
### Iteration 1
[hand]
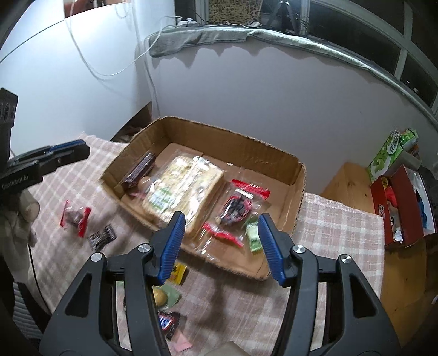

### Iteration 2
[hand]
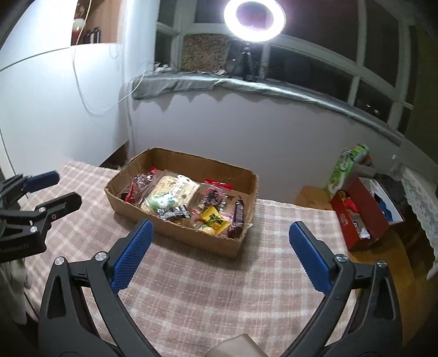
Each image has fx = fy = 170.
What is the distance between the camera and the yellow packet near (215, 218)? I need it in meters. 0.272
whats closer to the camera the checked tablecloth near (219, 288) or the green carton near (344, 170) checked tablecloth
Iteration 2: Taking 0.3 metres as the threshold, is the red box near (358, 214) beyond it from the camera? Yes.
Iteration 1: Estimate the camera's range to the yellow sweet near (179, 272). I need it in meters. 0.181
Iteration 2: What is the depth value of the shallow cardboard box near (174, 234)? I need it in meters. 0.241
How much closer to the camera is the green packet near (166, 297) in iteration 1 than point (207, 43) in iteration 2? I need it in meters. 0.870
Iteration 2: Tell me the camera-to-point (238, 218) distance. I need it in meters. 0.267
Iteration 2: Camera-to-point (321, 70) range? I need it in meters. 1.050
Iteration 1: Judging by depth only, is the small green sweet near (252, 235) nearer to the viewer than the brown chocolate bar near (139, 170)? Yes.
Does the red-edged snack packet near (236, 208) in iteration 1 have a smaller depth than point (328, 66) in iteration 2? Yes.
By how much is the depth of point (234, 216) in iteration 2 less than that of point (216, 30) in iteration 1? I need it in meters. 0.144
